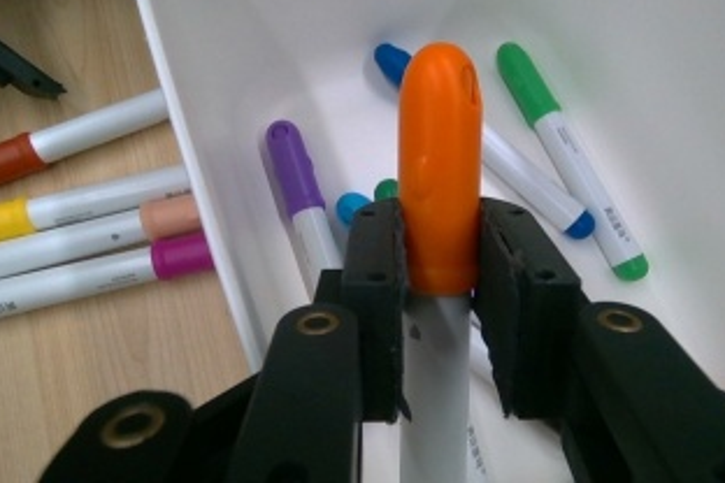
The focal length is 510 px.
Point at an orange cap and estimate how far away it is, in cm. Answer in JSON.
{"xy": [3, 163], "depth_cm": 21.5}
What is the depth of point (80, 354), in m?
0.205
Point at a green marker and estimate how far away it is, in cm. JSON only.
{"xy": [517, 68], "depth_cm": 26.0}
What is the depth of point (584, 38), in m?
0.234
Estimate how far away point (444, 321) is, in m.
0.098
